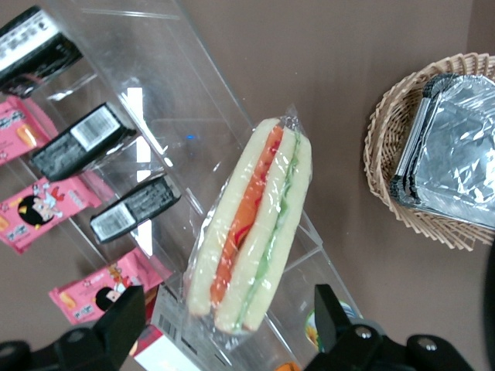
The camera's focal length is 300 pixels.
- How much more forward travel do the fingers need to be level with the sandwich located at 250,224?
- Roughly 0.03 m.
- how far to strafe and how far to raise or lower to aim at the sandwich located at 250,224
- 0.01 m to the right, then 0.03 m up.
